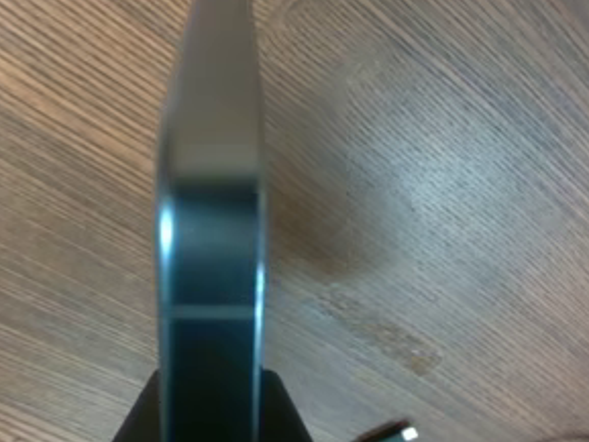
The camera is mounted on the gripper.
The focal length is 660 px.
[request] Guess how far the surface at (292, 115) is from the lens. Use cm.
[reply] 24.3
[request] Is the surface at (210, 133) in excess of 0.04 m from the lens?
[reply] Yes.
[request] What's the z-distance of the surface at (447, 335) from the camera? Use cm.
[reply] 33.5
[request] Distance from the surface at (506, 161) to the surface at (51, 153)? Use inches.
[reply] 7.2
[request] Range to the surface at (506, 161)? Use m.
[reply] 0.284
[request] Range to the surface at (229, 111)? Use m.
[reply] 0.062
